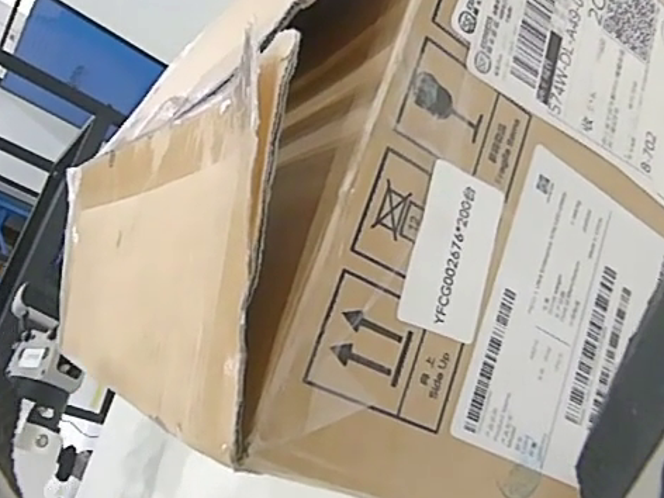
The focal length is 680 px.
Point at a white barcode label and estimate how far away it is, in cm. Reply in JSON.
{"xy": [578, 263], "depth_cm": 24.2}
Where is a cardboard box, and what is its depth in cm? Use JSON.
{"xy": [359, 258], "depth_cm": 19.5}
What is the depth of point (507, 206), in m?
0.23
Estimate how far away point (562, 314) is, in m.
0.24
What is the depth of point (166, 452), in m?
0.64
